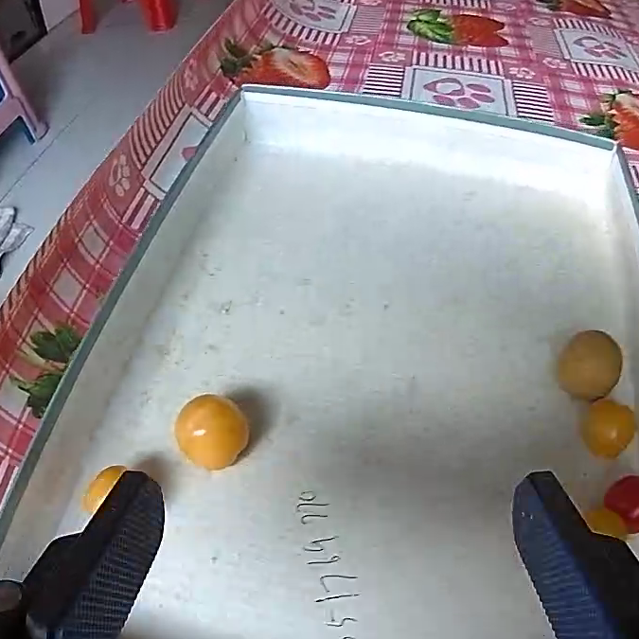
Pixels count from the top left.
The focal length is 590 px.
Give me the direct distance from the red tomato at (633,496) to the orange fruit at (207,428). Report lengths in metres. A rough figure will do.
0.14m
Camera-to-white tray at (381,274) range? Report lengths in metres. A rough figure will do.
0.25m
